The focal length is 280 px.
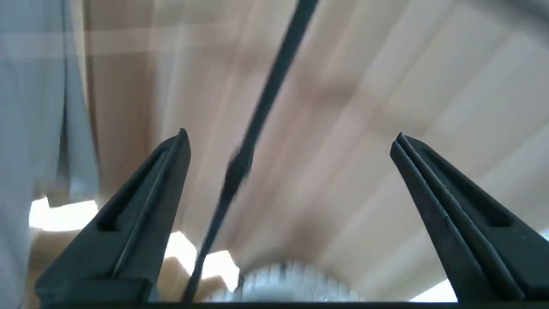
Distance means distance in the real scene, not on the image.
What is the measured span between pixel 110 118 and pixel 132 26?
248mm

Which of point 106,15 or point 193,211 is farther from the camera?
point 193,211

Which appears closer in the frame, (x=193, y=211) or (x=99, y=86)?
(x=99, y=86)

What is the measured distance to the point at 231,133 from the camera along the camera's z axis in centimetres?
63.3

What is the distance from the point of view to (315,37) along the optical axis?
1.605 feet

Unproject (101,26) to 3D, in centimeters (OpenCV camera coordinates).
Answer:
(-32.3, -24.2, 51.4)

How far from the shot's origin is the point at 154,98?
0.603 metres

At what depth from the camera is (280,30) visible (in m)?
0.489

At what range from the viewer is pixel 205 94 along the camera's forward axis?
57.5 cm

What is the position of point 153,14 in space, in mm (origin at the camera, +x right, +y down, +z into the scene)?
(-213, -250, 487)

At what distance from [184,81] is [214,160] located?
207 mm

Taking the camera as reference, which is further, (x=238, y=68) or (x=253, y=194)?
(x=253, y=194)

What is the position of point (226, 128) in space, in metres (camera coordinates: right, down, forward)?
(-0.109, -0.062, 0.625)

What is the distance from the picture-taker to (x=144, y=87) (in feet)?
1.931

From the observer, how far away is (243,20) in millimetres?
478

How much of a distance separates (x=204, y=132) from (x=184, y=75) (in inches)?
5.36

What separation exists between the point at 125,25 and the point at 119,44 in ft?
0.143

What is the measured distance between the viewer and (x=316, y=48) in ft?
1.630

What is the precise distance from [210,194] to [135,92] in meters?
0.327

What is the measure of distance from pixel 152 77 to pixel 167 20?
5.09 inches

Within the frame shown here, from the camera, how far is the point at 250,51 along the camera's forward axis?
512mm
